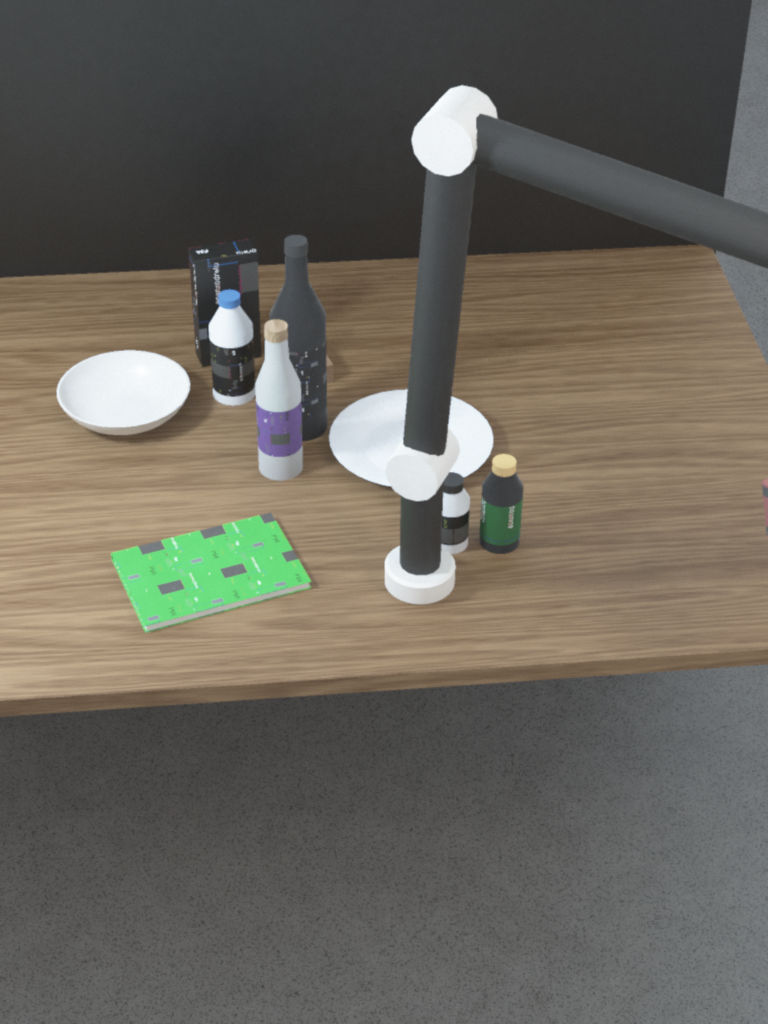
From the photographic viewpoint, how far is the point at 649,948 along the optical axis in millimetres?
2760

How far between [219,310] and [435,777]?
94.6cm

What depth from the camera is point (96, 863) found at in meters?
2.880

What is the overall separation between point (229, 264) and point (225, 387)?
6.89 inches

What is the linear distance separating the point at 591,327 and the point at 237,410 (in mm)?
571

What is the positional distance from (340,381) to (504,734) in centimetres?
79.2

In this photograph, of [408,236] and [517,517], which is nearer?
[517,517]

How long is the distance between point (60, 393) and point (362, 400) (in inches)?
16.75

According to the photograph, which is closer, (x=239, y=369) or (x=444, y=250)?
(x=444, y=250)

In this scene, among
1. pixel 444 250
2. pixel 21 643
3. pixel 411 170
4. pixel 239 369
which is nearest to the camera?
pixel 444 250

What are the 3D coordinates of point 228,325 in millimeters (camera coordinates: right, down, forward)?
(-217, -260, 2508)

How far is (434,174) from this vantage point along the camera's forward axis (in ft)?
6.207

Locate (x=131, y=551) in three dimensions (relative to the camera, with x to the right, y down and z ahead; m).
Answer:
(-0.325, 0.051, 2.316)

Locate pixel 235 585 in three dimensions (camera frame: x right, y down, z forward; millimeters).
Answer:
(-187, 93, 2266)

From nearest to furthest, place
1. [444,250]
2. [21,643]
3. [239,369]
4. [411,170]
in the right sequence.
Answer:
[444,250]
[21,643]
[239,369]
[411,170]

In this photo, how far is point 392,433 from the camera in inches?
99.56

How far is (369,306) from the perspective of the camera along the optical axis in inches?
109.82

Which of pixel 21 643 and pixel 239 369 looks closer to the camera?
pixel 21 643

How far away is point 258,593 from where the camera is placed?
2.255m

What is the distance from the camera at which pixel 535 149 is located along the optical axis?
1832mm

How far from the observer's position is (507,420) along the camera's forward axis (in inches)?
100.86

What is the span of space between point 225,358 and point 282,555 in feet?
1.192

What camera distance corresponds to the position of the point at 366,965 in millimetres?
2731
